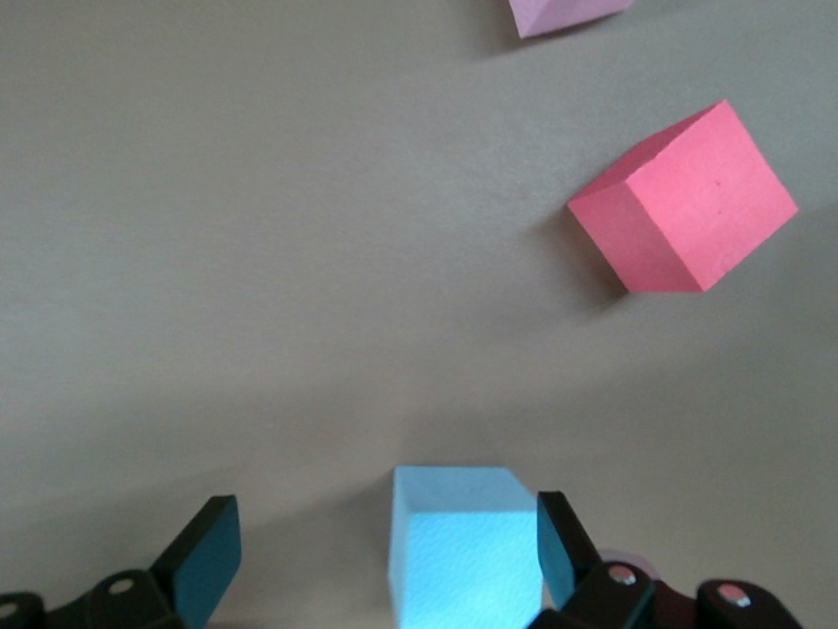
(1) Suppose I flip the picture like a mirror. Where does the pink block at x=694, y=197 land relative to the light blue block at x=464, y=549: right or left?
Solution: left
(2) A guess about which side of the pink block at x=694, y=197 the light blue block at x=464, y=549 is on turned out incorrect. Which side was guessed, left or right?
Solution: right
